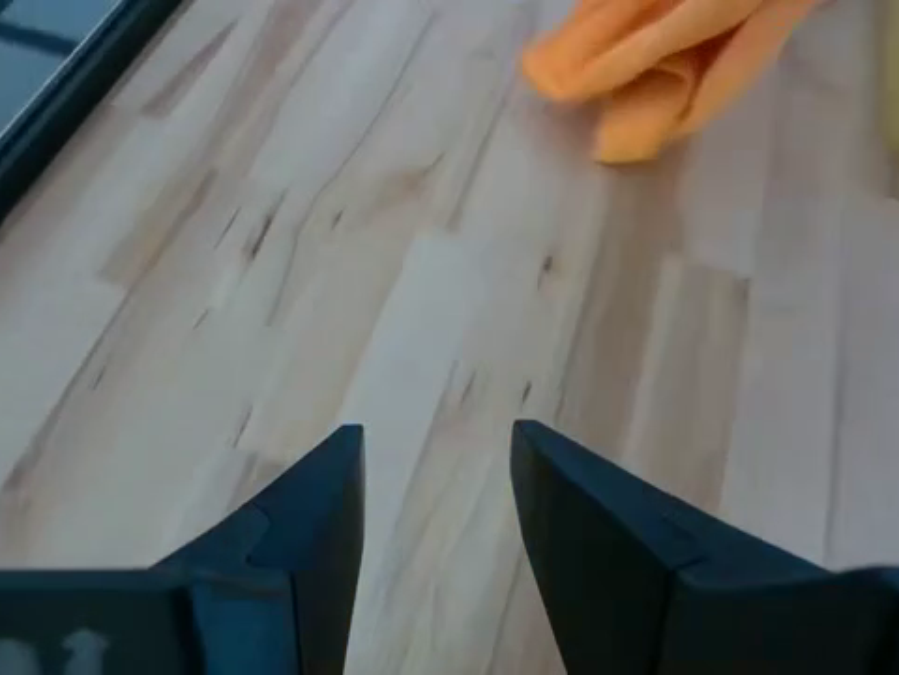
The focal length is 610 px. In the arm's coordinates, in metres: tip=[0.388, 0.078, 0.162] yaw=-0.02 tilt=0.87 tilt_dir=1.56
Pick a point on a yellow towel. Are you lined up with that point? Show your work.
Yellow towel: at (665, 57)
Going straight down, the gripper lands at: (411, 589)
Gap right in the image ~ 0.141 m
Gap up in the image ~ 0.251 m
Image right, in the arm's axes = (cos(yaw), sin(yaw)) = (cos(-0.02), sin(-0.02)) = (1.000, -0.020)
Image up, in the arm's axes = (-sin(yaw), cos(yaw)) = (0.020, 1.000)
Move = gap right * image right + gap up * image up = 0.141 * (1.000, -0.020) + 0.251 * (0.020, 1.000) = (0.146, 0.248) m
Target = tip + move = (0.388, 0.078) + (0.146, 0.248) = (0.534, 0.326) m
Distance to move = sqrt(0.146**2 + 0.248**2) = 0.288 m
Lined up (within 0.02 m)? 0.288 >= 0.02, so no
